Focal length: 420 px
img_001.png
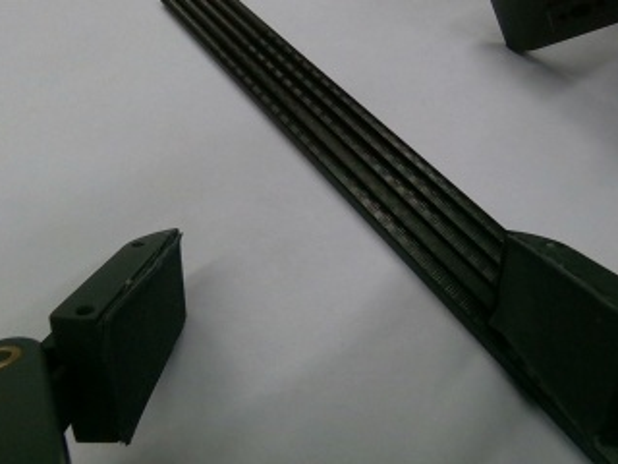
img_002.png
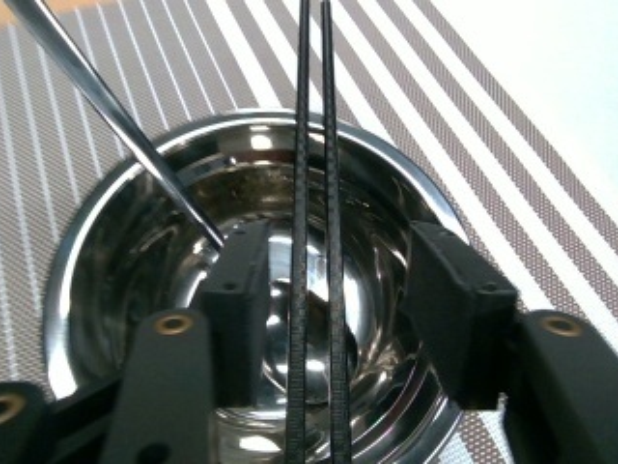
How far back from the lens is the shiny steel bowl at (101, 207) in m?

0.139 m

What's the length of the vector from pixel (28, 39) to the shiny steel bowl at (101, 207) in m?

0.175 m

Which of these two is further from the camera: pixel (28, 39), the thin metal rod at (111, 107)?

Pixel (28, 39)

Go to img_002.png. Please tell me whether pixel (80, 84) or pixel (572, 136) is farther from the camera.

Pixel (572, 136)

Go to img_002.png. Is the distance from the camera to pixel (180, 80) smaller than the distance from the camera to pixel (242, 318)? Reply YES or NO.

NO

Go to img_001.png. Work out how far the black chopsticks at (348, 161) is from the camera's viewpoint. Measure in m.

0.124 m

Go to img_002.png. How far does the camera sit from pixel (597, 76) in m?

0.253 m

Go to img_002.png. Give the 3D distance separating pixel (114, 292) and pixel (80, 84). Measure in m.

0.072 m

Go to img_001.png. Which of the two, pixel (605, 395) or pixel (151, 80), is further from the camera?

Pixel (151, 80)

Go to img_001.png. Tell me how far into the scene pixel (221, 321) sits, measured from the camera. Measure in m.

0.102 m

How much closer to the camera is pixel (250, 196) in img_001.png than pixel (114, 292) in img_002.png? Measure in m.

0.027 m

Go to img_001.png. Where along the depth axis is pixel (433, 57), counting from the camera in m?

0.154 m

